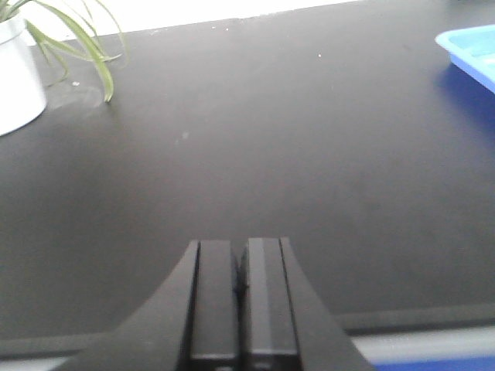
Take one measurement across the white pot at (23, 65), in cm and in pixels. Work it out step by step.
Real size ~ 13.8 cm
Opposite edges: (23, 19), (23, 125)
Apparent size = 125 - 19 = 106 px
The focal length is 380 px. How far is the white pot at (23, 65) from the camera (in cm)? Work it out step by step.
Depth = focal length * real size / apparent size = 380 * 13.8 / 106 = 49.5 cm
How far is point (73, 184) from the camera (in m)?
0.399
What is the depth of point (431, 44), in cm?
57.3
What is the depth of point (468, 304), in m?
0.240
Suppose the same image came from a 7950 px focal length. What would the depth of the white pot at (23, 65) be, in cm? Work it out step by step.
Depth = focal length * real size / apparent size = 7950 * 13.8 / 106 = 1035.0 cm
